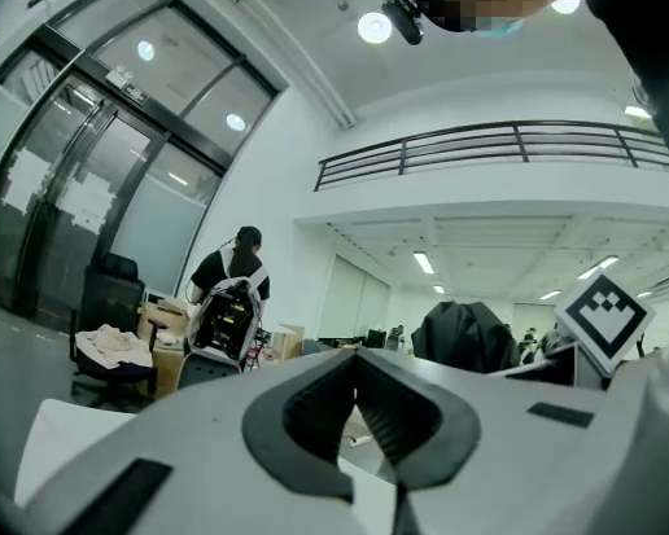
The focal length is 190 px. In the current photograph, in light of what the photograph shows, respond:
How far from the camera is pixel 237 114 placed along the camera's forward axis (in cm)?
241.7

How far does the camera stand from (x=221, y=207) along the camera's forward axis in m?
2.249

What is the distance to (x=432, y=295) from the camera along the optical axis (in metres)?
5.773

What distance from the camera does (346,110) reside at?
3136 mm

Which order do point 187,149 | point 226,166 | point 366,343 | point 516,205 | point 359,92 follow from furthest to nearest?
point 366,343
point 359,92
point 226,166
point 187,149
point 516,205

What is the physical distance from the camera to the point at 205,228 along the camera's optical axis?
214.5 centimetres

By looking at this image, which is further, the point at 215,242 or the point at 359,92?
the point at 359,92

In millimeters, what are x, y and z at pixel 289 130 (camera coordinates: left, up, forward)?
(796, 2284, 2838)

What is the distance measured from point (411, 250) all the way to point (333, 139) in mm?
2863

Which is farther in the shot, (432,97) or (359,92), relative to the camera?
(359,92)

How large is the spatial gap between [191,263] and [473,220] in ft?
11.846

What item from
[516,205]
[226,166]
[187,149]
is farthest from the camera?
[226,166]

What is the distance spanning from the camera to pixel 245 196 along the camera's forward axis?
2474 millimetres

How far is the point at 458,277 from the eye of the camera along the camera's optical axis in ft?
14.596

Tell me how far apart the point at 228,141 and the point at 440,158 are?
2.975m

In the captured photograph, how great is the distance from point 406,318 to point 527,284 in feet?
12.021

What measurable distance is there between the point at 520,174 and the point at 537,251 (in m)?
1.805

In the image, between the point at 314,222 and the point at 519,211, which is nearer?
the point at 519,211

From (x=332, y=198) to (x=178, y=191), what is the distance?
2.056 m

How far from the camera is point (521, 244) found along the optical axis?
2256 mm

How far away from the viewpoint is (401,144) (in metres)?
2.478

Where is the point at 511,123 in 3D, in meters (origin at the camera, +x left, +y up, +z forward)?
(-2.145, 1.764, 1.479)

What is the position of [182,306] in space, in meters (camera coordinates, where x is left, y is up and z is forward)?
(1.603, -0.424, 1.812)
